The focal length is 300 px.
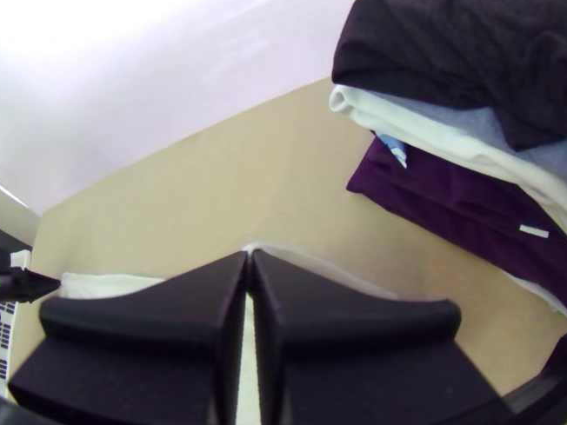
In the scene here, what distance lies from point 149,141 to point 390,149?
573 millimetres

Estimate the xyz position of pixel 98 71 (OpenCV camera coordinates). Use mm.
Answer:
(-360, -271, 456)

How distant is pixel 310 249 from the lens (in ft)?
0.998

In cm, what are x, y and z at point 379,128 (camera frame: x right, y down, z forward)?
(8.0, -6.7, 22.9)

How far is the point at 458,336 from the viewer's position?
20.6cm

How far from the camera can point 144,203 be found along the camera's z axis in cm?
45.9

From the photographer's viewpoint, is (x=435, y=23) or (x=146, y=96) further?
(x=146, y=96)

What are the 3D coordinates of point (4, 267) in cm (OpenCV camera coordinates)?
(-48.5, 11.8, 35.1)

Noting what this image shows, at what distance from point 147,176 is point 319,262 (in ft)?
1.184

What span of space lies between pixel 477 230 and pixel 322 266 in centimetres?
14.7

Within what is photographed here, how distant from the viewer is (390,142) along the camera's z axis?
25.2 cm

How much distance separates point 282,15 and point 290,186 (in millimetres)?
298

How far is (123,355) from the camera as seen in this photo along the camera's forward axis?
0.038 m

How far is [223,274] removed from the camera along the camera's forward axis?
0.245 feet

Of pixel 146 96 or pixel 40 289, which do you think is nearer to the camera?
pixel 40 289

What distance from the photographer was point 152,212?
1.441 feet

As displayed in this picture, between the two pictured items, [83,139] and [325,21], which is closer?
[325,21]

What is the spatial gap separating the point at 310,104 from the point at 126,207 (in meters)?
0.358

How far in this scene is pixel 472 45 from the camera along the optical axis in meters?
0.122

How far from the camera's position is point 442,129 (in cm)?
17.5

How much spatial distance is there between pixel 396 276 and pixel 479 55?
7.65 inches

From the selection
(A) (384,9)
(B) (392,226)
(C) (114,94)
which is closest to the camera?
(A) (384,9)

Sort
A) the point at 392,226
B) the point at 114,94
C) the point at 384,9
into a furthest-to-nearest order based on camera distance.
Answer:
the point at 114,94 → the point at 392,226 → the point at 384,9
